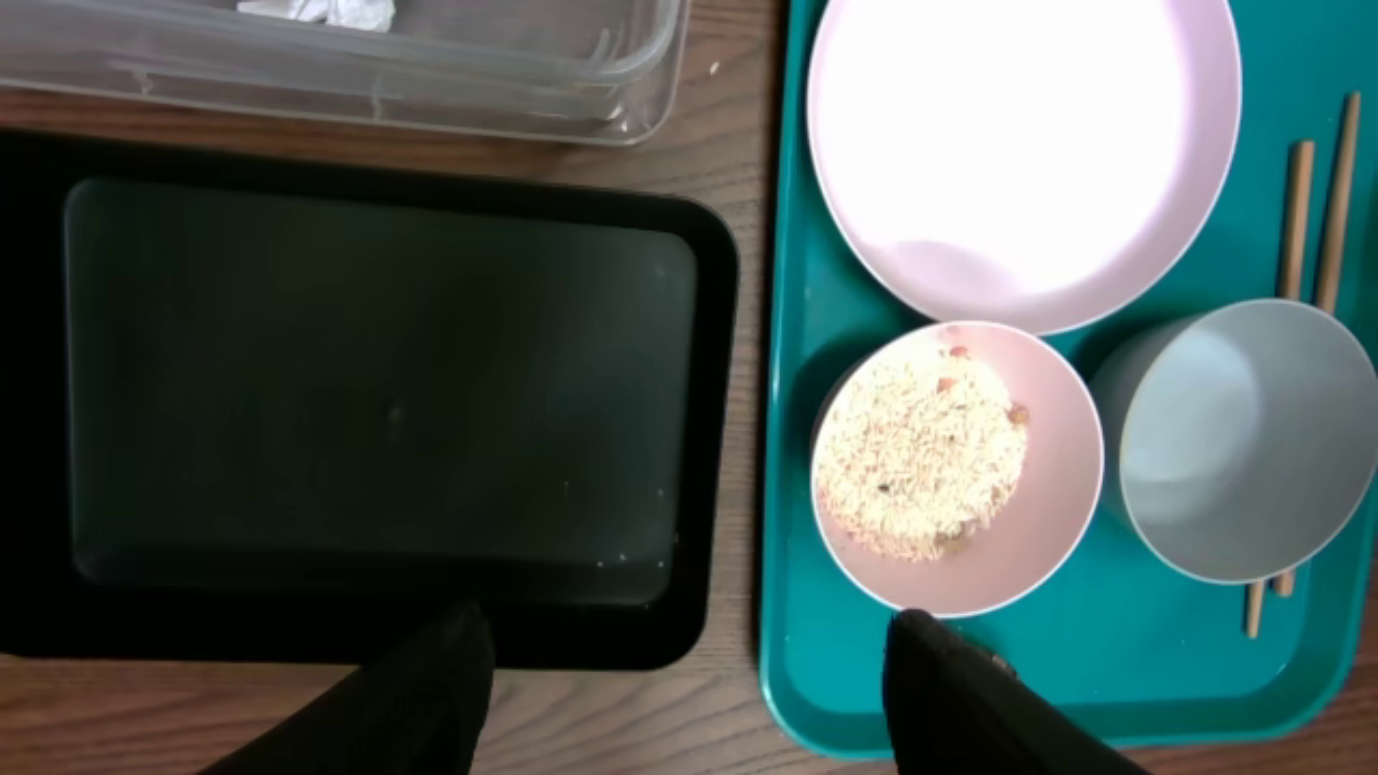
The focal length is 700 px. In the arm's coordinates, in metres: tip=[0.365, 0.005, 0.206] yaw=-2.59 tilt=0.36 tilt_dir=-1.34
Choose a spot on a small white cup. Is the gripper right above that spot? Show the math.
Small white cup: pixel (1236, 390)
Spot straight below the gripper: (632, 411)
Error right in the image ~ 0.284 m
Error up in the image ~ 0.008 m
Image right, in the arm's axes = (cos(yaw), sin(yaw)) = (cos(-2.59), sin(-2.59)) = (-0.852, -0.524)
Image up, in the arm's axes = (-sin(yaw), cos(yaw)) = (0.524, -0.852)
Move = error right * image right + error up * image up = 0.284 * (-0.852, -0.524) + 0.008 * (0.524, -0.852) = (-0.238, -0.156) m
New position = tip + move = (0.365, 0.005) + (-0.238, -0.156) = (0.127, -0.151) m
Distance to move = sqrt((-0.238)**2 + (-0.156)**2) = 0.285 m
Lined up (within 0.02 m)? 0.285 >= 0.02, so no
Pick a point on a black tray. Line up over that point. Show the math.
Black tray: pixel (255, 293)
Spot straight below the gripper: (632, 411)
Error right in the image ~ -0.151 m
Error up in the image ~ 0.049 m
Image right, in the arm's axes = (cos(yaw), sin(yaw)) = (cos(-2.59), sin(-2.59)) = (-0.852, -0.524)
Image up, in the arm's axes = (-sin(yaw), cos(yaw)) = (0.524, -0.852)
Move = error right * image right + error up * image up = -0.151 * (-0.852, -0.524) + 0.049 * (0.524, -0.852) = (0.154, 0.037) m
New position = tip + move = (0.365, 0.005) + (0.154, 0.037) = (0.519, 0.042) m
Distance to move = sqrt(0.154**2 + 0.037**2) = 0.158 m
Lined up to begin with (within 0.02 m)? 0.158 >= 0.02, so no
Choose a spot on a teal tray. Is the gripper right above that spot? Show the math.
Teal tray: pixel (1122, 642)
Spot straight below the gripper: (632, 411)
Error right in the image ~ 0.244 m
Error up in the image ~ -0.120 m
Image right, in the arm's axes = (cos(yaw), sin(yaw)) = (cos(-2.59), sin(-2.59)) = (-0.852, -0.524)
Image up, in the arm's axes = (-sin(yaw), cos(yaw)) = (0.524, -0.852)
Move = error right * image right + error up * image up = 0.244 * (-0.852, -0.524) + (-0.120) * (0.524, -0.852) = (-0.271, -0.026) m
New position = tip + move = (0.365, 0.005) + (-0.271, -0.026) = (0.094, -0.021) m
Distance to move = sqrt((-0.271)**2 + (-0.026)**2) = 0.272 m
Lined up (within 0.02 m)? 0.272 >= 0.02, so no
